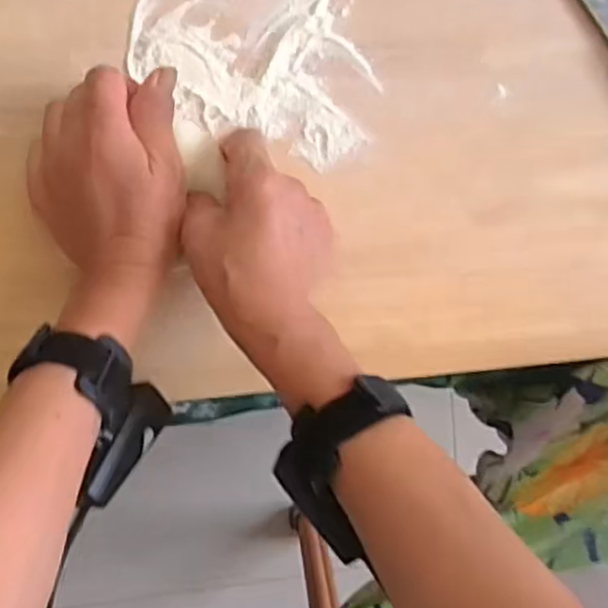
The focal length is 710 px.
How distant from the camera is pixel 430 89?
18.82 inches

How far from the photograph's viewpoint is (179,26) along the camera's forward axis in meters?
0.446

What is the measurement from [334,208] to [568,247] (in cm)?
17.3

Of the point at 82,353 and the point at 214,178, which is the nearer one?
the point at 82,353

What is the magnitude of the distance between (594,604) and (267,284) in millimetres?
253

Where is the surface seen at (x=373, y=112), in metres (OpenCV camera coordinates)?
(0.048, -0.132, 0.474)

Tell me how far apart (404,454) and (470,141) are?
0.253 meters

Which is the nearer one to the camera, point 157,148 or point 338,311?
point 157,148

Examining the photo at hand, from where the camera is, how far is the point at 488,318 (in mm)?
495

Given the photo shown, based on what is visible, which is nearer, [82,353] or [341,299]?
[82,353]

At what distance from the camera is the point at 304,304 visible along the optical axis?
0.390 meters

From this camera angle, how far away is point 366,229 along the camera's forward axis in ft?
1.570

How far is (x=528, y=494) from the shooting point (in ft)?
1.467

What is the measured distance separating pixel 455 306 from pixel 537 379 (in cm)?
10.8

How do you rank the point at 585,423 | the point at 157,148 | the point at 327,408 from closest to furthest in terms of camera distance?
the point at 327,408 < the point at 157,148 < the point at 585,423

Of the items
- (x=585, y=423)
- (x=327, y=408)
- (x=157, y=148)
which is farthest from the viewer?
(x=585, y=423)

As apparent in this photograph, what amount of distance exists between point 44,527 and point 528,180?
1.217ft

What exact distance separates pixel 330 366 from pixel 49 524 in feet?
0.475

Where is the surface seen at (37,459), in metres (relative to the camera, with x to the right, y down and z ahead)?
(-0.117, 0.067, 0.321)

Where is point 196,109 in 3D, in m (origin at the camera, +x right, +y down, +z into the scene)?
(-0.071, -0.129, 0.456)

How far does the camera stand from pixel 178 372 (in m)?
0.498

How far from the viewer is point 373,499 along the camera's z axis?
330 millimetres

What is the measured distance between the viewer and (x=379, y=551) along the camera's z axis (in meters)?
0.337
